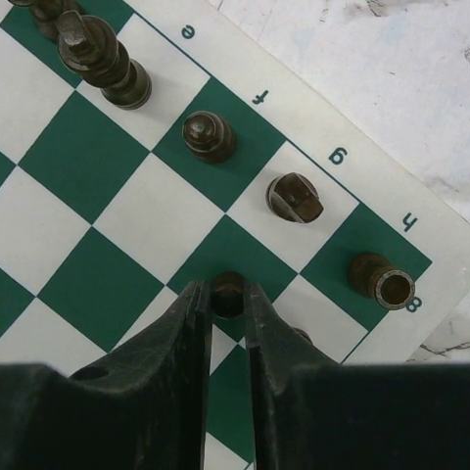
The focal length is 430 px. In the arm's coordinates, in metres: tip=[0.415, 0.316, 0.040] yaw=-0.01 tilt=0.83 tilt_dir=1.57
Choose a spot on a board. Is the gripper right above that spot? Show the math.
Board: pixel (30, 215)
Spot straight below the gripper: (227, 289)
Offset right in the picture ≈ -0.078 m
Offset up in the picture ≈ 0.027 m
Picture right, in the arm's axes = (cos(yaw), sin(yaw)) = (cos(-0.01), sin(-0.01)) = (1.000, -0.010)
Picture up, in the arm's axes = (-sin(yaw), cos(yaw)) = (0.010, 1.000)
Move = offset right * picture right + offset up * picture up = -0.078 * (1.000, -0.010) + 0.027 * (0.010, 1.000) = (-0.078, 0.028) m
New position = tip + move = (0.415, 0.316) + (-0.078, 0.028) = (0.337, 0.344) m
Distance to move = sqrt((-0.078)^2 + 0.028^2) = 0.083 m
Lined up (within 0.02 m)? 0.083 >= 0.02, so no
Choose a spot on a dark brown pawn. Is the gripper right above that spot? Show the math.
Dark brown pawn: pixel (210, 139)
Spot straight below the gripper: (227, 289)
Offset right in the picture ≈ -0.004 m
Offset up in the picture ≈ 0.049 m
Picture right, in the arm's axes = (cos(yaw), sin(yaw)) = (cos(-0.01), sin(-0.01)) = (1.000, -0.010)
Picture up, in the arm's axes = (-sin(yaw), cos(yaw)) = (0.010, 1.000)
Move = offset right * picture right + offset up * picture up = -0.004 * (1.000, -0.010) + 0.049 * (0.010, 1.000) = (-0.004, 0.049) m
New position = tip + move = (0.415, 0.316) + (-0.004, 0.049) = (0.411, 0.365) m
Distance to move = sqrt((-0.004)^2 + 0.049^2) = 0.049 m
Lined up (within 0.02 m)? 0.049 >= 0.02, so no
